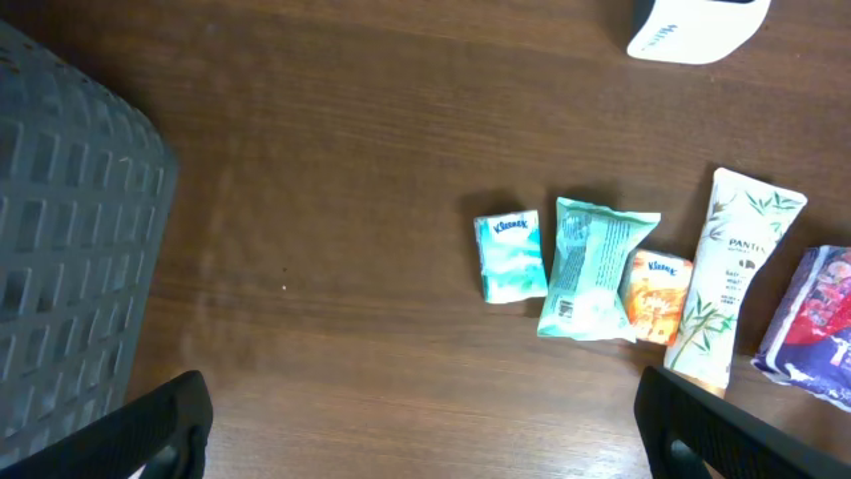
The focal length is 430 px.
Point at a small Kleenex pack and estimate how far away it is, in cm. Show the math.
Pixel: (512, 257)
Edges: (505, 214), (517, 301)
Size in pixels = sqrt((517 - 505)**2 + (301 - 214)**2) = 88 px
Actual size ~ 7.5 cm
Distance from the camera = focal length * actual size / size in pixels = 430 * 7.5 / 88 = 36.6 cm
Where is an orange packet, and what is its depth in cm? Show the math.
Pixel: (657, 296)
Edges: (642, 340), (662, 255)
Size in pixels = sqrt((662 - 642)**2 + (340 - 255)**2) = 87 px
Actual size ~ 7.7 cm
Distance from the camera = focal length * actual size / size in pixels = 430 * 7.7 / 87 = 38.1 cm
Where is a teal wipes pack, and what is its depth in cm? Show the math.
Pixel: (595, 266)
Edges: (586, 340), (608, 208)
Size in pixels = sqrt((608 - 586)**2 + (340 - 208)**2) = 134 px
Actual size ~ 11.4 cm
Distance from the camera = focal length * actual size / size in pixels = 430 * 11.4 / 134 = 36.6 cm
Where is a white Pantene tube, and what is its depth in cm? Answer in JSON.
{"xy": [730, 272], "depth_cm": 36.0}
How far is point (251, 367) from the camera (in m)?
0.388
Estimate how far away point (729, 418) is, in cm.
7.1
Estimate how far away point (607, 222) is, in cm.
35.9
